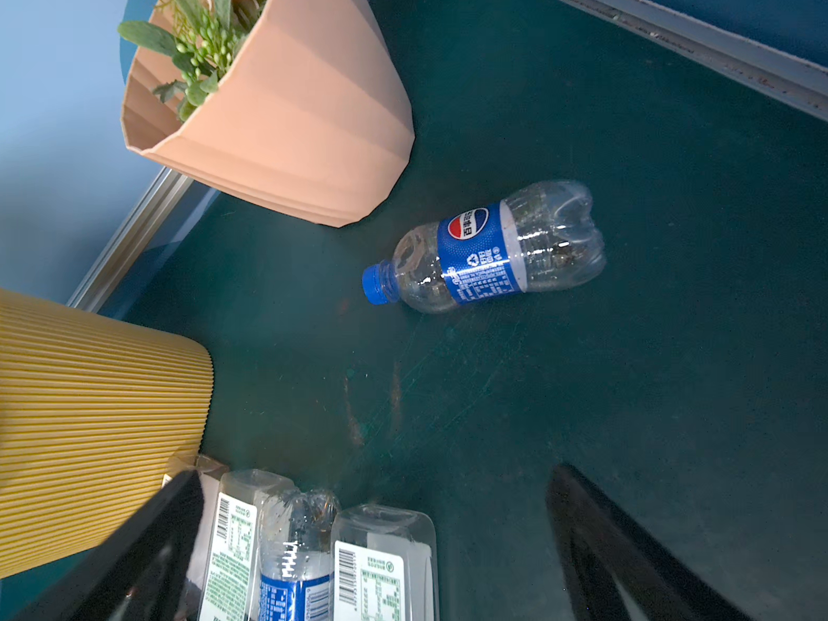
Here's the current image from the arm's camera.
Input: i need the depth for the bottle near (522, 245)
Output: About 20.1 centimetres.
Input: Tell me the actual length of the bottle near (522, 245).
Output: About 15.1 centimetres.
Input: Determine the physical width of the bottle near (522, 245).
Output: About 5.2 centimetres.
